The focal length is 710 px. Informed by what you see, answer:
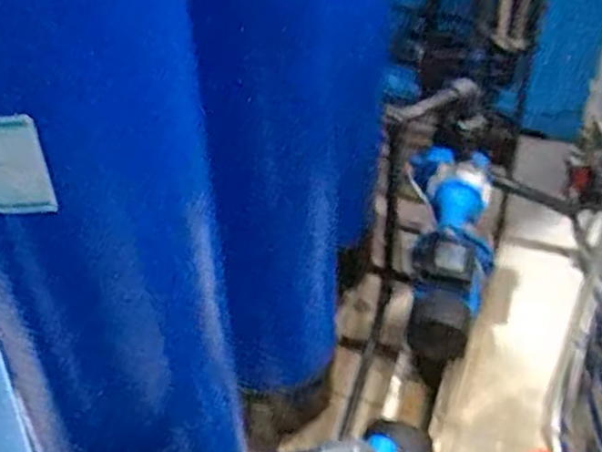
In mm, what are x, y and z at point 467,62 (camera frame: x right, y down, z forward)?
(377, -370, 1612)

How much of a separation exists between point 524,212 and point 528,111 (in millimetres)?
269

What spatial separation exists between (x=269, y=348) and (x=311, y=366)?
0.420 ft

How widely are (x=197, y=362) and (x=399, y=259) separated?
1.012 metres

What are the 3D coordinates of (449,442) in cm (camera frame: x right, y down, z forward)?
(30.5, 44.4, 146.2)

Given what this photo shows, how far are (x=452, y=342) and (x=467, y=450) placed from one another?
0.272 m

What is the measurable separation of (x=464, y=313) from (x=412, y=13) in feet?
2.546

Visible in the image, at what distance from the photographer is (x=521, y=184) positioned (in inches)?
62.68

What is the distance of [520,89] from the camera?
1.616 metres

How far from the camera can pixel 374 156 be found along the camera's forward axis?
1746mm

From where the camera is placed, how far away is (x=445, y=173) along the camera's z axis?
1.398 meters

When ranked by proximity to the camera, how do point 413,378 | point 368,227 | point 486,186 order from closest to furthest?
point 486,186 → point 413,378 → point 368,227

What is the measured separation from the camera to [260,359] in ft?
3.705

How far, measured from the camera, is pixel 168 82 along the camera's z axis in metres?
0.548

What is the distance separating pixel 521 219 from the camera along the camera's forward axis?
1638mm

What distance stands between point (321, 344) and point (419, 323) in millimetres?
223

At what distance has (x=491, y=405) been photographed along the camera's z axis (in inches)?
58.37

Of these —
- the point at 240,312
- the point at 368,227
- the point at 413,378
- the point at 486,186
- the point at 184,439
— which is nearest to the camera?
the point at 184,439

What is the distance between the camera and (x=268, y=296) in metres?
1.093

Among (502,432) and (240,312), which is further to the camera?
(502,432)

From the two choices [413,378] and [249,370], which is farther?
[413,378]

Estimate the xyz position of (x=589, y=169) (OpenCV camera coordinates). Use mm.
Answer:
(601, -117, 1486)

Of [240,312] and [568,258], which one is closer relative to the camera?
[240,312]
